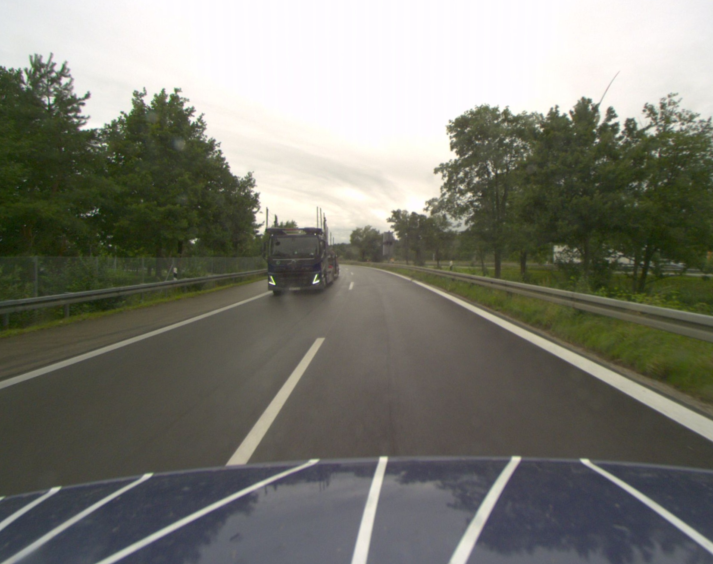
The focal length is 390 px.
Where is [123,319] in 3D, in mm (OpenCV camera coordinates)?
(-7147, 1123, 12811)

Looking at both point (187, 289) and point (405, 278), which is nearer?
point (187, 289)

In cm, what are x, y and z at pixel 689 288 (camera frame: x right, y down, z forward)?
(2784, 57, 3082)

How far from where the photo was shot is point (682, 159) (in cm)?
1714

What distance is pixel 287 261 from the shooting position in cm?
1746

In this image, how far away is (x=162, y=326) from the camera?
36.2ft

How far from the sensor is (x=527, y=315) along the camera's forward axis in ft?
29.9

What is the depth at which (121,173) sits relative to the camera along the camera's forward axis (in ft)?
80.2

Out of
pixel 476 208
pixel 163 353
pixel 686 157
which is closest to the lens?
pixel 163 353

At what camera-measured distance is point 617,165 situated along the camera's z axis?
14369 mm

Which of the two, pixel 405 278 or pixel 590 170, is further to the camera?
pixel 405 278

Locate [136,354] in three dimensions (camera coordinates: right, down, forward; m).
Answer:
(-4.10, 1.35, 7.83)

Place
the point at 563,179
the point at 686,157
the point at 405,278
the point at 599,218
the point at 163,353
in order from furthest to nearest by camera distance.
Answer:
the point at 405,278
the point at 686,157
the point at 563,179
the point at 599,218
the point at 163,353

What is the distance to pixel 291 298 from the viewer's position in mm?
17059

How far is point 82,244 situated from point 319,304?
15547 mm

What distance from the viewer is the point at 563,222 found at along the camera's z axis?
14.2m

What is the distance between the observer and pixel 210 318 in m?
12.3

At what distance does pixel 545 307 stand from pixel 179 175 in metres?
24.0

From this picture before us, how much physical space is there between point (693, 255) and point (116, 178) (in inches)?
1325

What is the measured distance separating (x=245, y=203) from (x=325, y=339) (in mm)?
31486

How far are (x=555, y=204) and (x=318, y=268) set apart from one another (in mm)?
10033

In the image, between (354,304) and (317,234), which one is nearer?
(354,304)

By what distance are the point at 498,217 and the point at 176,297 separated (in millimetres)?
21290
